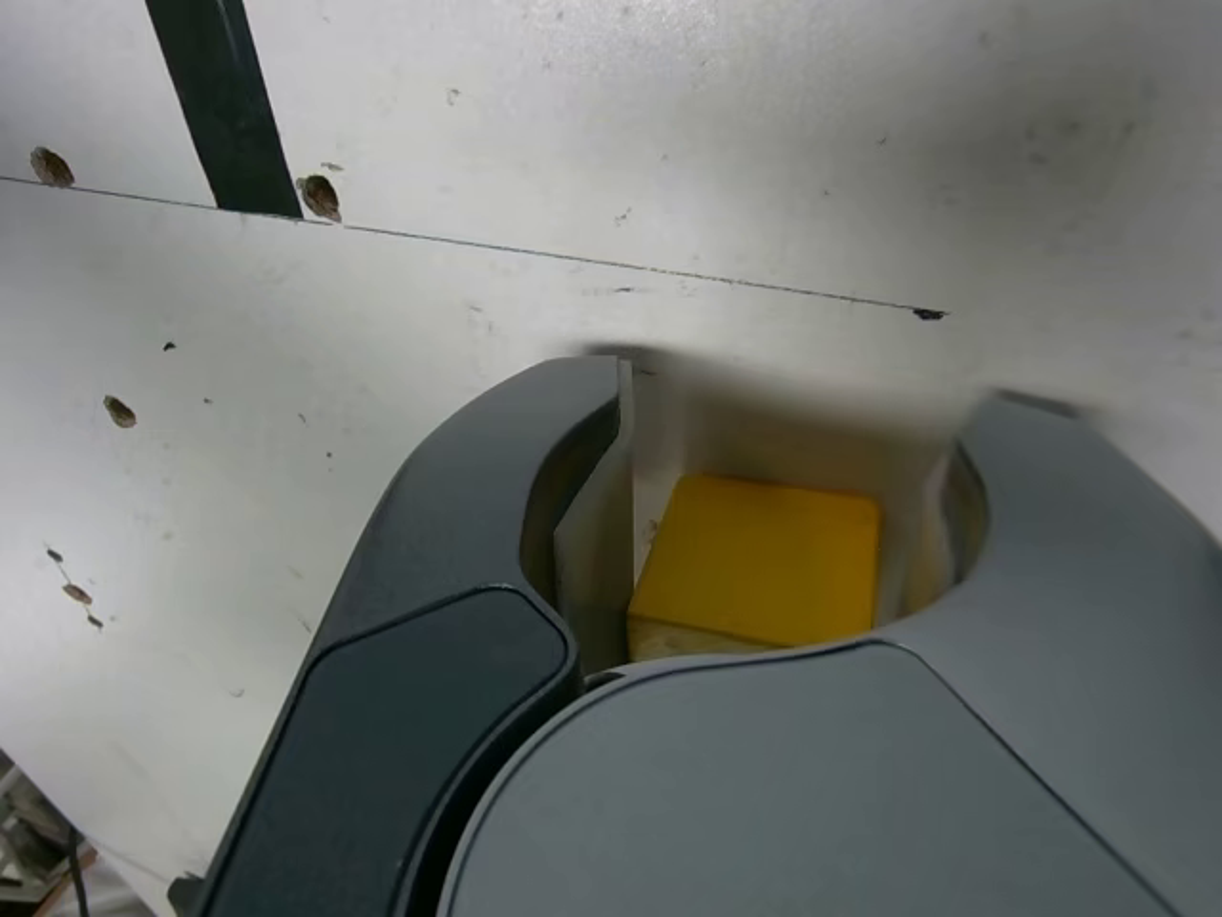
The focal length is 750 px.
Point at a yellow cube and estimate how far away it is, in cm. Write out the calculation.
Position in the image: (758, 564)
Endpoints: (644, 567), (879, 567)
Size in the image = 879 - 644 = 235 px
Physical size ≈ 3.9 cm
Distance = focal length * physical size / size in the image = 750 * 3.9 / 235 = 12.4 cm
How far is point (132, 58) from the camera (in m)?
0.131
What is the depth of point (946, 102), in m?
0.099
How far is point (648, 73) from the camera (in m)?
0.109
